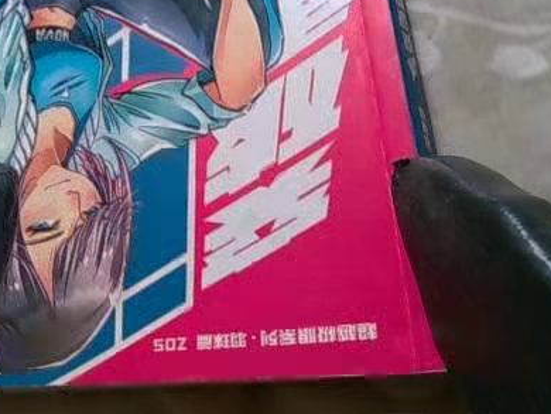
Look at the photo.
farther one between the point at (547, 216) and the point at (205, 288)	the point at (205, 288)
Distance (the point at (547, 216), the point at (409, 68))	2 in
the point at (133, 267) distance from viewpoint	5 in
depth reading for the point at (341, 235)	5 in
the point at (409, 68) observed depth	5 in
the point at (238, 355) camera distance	5 in
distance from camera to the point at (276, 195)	5 in
